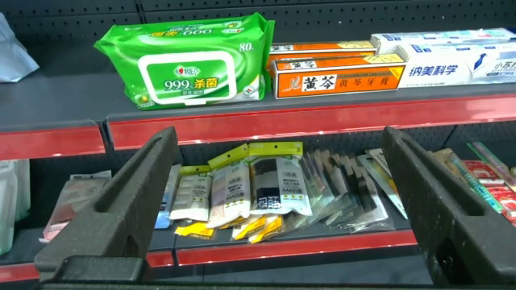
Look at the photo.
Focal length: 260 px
### In a depth image where larger numbers mean farther from the camera, which would have the smaller value, the white pack located at <190, 208> or the green wipes pack located at <189, 63>?
The green wipes pack

### With depth measured from the camera, does `depth(the white pack located at <190, 208>) < depth(the green wipes pack located at <189, 63>)` hold?
No

### With y growing downward, would a filter keeping objects whose y is greater than the y of the green wipes pack located at <189, 63> keep the white pack located at <190, 208>?
Yes

